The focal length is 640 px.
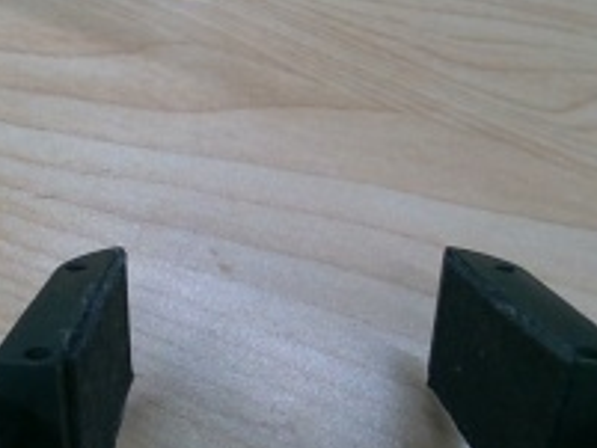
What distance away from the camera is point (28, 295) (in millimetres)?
117

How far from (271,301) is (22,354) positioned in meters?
0.062

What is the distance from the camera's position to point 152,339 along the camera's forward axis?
0.114m

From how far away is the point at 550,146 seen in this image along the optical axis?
0.482ft

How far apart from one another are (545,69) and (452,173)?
1.63 inches

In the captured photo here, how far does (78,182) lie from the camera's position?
134 millimetres

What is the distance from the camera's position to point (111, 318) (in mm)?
81

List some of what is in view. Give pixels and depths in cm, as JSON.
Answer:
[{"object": "bench", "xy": [346, 111], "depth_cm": 15.0}]

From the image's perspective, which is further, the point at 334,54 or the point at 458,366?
the point at 334,54

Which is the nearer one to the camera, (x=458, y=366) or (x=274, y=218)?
(x=458, y=366)

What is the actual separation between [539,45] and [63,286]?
0.134 metres

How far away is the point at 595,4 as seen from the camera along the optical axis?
0.177m

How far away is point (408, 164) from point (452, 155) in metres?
0.010

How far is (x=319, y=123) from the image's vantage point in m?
0.147

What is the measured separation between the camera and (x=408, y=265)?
0.126 metres

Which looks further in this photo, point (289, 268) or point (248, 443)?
point (289, 268)

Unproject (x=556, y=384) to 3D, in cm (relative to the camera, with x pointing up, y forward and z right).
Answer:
(-1.7, 6.8, 2.6)

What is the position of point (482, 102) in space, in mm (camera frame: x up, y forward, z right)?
(27, 154, 41)
